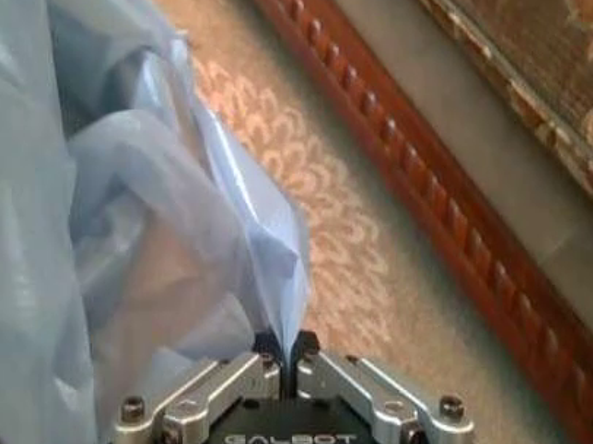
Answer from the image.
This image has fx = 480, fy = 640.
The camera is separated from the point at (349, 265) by 26 in.
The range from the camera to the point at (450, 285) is 30 in.
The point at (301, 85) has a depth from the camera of 34 in.
